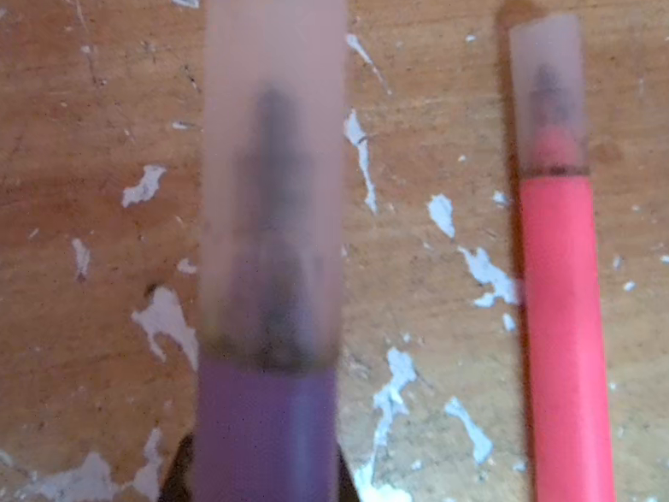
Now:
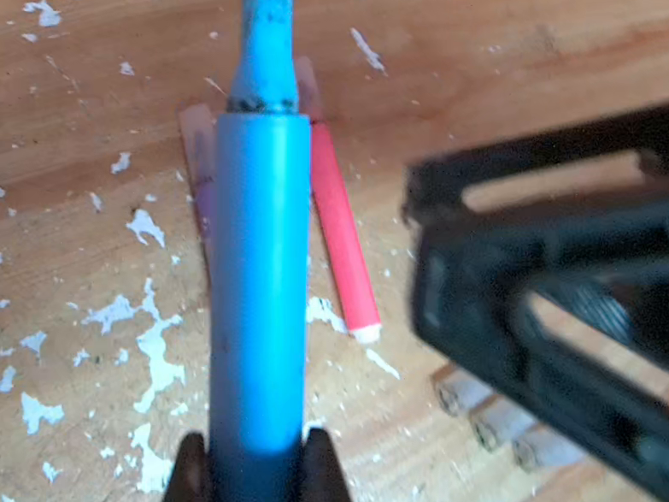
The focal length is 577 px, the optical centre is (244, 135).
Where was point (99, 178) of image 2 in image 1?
[94, 212]
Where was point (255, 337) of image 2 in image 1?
moved
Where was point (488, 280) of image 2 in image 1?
moved
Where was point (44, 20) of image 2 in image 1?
out of view
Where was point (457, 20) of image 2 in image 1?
out of view
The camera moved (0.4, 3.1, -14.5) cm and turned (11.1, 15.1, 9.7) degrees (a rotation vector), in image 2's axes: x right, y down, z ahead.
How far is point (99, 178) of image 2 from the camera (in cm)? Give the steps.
Match in image 1: (94, 212)
Lens distortion: small
Without the rotation = (94, 212) rotated by (-11.1, -15.1, -9.7) degrees = (-69, 390)
Shift in y = 390 - 178 = 212 px
Pixels from centre = 390 - 135 = 255 px
Depth = (focal length · move down - pixels from centre · move ahead) / shift = (577 · 3.1 - 255 · (-14.5)) / 212 = (1788.7 - (-3697.5)) / 212 = 5486.2 / 212 = 25.9 cm
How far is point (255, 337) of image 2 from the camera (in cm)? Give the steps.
Match in image 1: it moved, so can't triangulate
Depth by eye ≈ 8.4 cm
